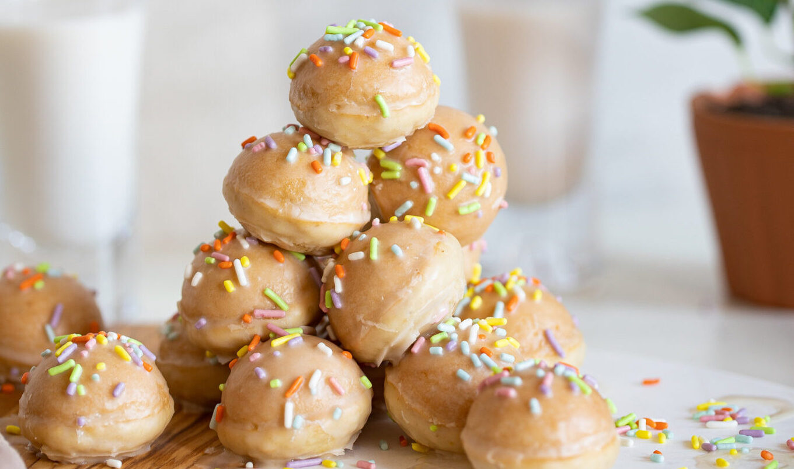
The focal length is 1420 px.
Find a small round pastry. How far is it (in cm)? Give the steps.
Location: (293, 400)
Opposite edges: (213, 417), (371, 384)
Apparent span = √((371 − 213)² + (417 − 384)²) = 161 px
True span ≈ 4.0 cm
Distance from the camera = focal length × true span ÷ apparent span = 1420 × 4.0 ÷ 161 = 35.3 cm
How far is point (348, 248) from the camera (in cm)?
36.9
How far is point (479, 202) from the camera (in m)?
0.384
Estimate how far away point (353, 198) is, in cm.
37.0
